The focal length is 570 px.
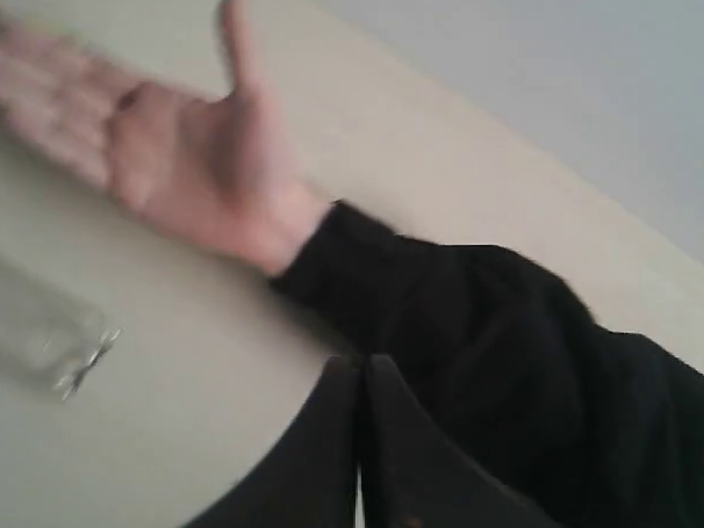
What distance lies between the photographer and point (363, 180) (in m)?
0.493

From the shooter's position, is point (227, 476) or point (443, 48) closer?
point (227, 476)

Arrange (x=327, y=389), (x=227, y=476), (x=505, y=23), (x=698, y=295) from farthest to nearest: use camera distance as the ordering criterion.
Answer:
(x=698, y=295)
(x=505, y=23)
(x=227, y=476)
(x=327, y=389)

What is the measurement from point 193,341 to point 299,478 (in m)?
0.340

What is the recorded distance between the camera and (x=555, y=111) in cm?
52.0

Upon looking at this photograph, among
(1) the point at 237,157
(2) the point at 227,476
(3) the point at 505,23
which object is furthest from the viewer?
(3) the point at 505,23

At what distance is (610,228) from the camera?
590 mm

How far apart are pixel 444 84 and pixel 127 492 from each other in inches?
16.73

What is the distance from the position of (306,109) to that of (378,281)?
21.3 centimetres

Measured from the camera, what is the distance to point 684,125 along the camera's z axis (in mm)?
476

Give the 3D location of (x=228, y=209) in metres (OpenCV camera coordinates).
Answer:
(-0.073, -0.032, 0.339)

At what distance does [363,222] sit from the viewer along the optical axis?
36.5cm

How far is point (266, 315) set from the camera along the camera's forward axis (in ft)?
1.387

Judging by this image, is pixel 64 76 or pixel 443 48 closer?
pixel 64 76

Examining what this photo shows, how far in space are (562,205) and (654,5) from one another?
21.8cm

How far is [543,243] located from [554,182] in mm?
74

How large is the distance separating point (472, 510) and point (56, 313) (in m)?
0.366

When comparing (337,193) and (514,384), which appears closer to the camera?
(514,384)

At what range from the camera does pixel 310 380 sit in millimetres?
420

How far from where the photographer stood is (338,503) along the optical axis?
0.229ft

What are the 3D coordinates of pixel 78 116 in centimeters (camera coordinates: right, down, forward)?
(-15.9, -8.6, 33.5)

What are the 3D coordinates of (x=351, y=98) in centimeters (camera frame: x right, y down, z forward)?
(-0.1, -15.2, 51.7)

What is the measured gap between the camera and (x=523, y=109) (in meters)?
0.533
